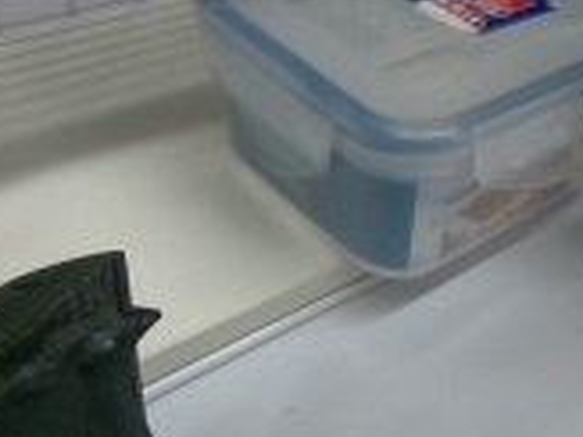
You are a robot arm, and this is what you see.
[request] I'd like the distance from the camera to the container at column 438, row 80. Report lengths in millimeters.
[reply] ~183 mm
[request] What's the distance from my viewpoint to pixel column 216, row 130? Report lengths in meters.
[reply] ~0.252 m
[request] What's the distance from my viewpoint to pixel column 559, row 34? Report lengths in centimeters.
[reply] ~20.0 cm
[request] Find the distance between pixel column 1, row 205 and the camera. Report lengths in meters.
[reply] ~0.224 m
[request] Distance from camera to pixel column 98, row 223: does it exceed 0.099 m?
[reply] Yes
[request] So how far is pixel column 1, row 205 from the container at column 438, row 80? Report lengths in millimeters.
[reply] ~121 mm
